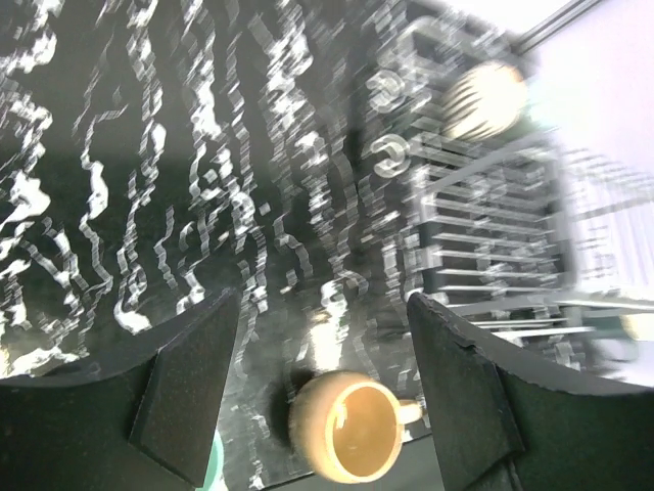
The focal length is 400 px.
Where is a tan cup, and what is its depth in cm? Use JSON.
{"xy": [348, 421], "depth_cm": 42.1}
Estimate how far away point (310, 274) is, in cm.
46.9
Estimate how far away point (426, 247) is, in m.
0.469
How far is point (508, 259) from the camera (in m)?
0.661
